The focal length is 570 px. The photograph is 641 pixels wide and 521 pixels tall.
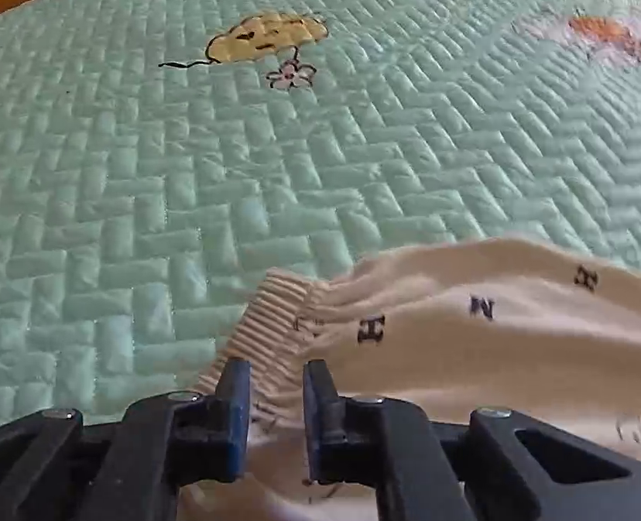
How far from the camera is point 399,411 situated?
0.093 meters

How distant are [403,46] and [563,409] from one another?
30.2 cm

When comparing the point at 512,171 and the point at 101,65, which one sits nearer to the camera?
the point at 512,171

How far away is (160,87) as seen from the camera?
35.5 centimetres

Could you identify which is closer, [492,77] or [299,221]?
[299,221]

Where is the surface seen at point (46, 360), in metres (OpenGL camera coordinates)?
(-0.104, -0.039, -0.202)

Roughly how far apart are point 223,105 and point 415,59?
0.140m

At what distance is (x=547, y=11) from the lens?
1.631 feet

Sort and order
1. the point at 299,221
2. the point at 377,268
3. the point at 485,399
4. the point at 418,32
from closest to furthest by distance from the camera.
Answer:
the point at 485,399, the point at 377,268, the point at 299,221, the point at 418,32

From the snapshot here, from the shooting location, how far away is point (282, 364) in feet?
0.603

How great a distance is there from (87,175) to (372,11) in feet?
0.962

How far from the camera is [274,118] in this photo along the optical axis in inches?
12.99

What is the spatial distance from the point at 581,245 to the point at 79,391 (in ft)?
0.727

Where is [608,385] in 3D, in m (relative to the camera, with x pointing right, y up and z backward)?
(0.103, -0.045, -0.185)

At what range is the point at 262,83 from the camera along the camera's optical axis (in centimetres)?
35.7

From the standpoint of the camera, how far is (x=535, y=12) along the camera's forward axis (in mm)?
488

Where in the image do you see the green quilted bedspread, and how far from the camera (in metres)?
(138,163), 0.296 metres

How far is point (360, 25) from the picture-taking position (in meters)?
0.433
